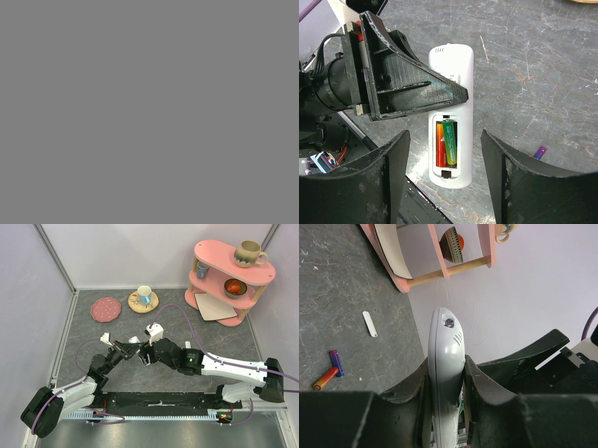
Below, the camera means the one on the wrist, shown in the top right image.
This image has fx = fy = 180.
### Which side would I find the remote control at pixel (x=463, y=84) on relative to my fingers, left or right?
right

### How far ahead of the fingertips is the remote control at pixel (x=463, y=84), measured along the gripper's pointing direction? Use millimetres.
47

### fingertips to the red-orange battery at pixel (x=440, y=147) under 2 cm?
No

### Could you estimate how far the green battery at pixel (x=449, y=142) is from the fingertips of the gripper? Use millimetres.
25

